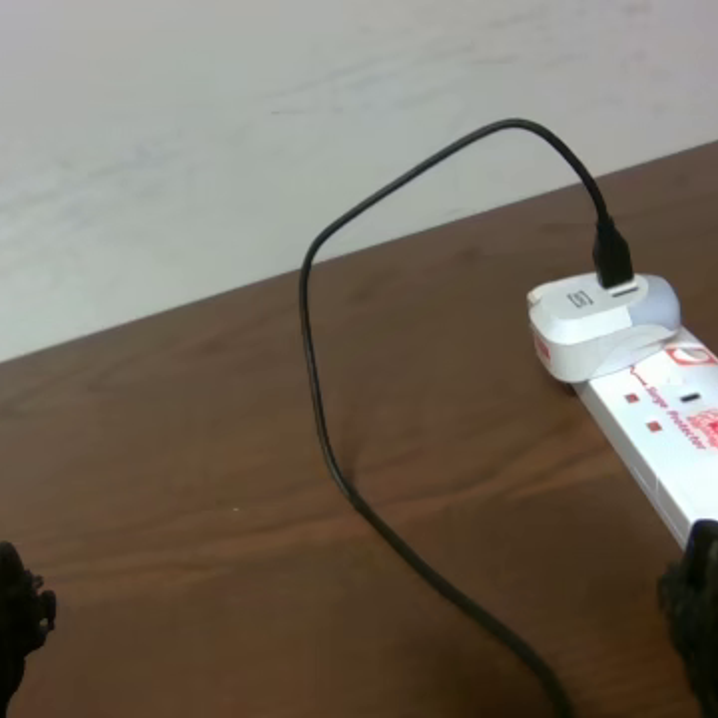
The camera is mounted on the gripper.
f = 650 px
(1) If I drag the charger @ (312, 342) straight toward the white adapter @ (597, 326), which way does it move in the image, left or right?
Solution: right
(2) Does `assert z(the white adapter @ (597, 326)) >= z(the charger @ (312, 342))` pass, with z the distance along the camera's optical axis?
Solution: no
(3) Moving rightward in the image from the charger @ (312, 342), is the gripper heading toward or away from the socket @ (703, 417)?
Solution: toward
